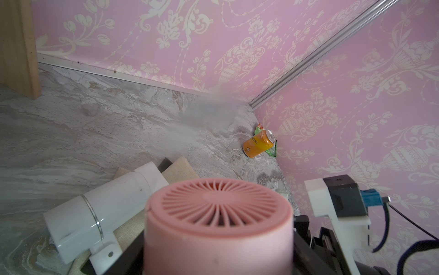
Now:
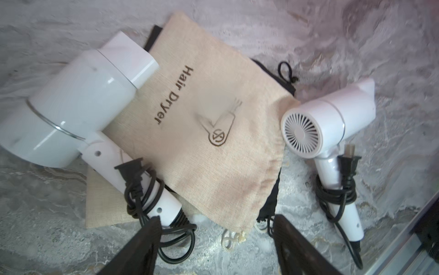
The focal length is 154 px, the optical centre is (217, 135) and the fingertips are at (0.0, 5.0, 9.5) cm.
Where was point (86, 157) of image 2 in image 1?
[99, 257]
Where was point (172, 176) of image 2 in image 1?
out of view
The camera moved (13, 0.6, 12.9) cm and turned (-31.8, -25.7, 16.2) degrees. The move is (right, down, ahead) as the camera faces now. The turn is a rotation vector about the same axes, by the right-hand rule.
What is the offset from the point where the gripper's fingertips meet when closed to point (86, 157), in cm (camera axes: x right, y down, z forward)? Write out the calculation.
Match in image 1: (99, 257)
Lens distortion: small
With the camera's turn undone = (99, 257) rotated by (31.8, 25.7, -16.2) degrees = (213, 155)
Disparity in x = 213 − 86 = 127 px
Pixels from centre = 213 − 217 = -4 px
Depth = (focal length × move right − pixels from centre × move ahead) ÷ disparity = (154 × 13 − (-4) × 12.9) ÷ 127 = (2002 − (-51.6)) ÷ 127 = 2053.6 ÷ 127 = 16.2 cm
Right of the camera = (x − centre x) × depth ÷ focal length = (86 − 217) × 16.2 ÷ 154 = -13.8 cm
Down from the camera = (y − centre y) × depth ÷ focal length = (157 − 135) × 16.2 ÷ 154 = 2.3 cm
Offset = (right, down, depth) − fingertips = (-13.8, 2.3, 16.2) − (0.0, 5.0, 9.5) = (-13.8, -2.7, 6.7) cm
Would the fingertips close on that exact spot? no
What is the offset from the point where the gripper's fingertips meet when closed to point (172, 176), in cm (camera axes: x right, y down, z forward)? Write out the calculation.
Match in image 1: out of view, so can't triangulate
Depth by eye ≈ 20.7 cm
Right of the camera ≈ -6.1 cm
Down from the camera ≈ 5.2 cm
Offset = (right, down, depth) − fingertips = (-6.1, 5.2, 20.7) − (0.0, 5.0, 9.5) = (-6.1, 0.2, 11.2) cm
Would the fingertips close on that exact spot? no
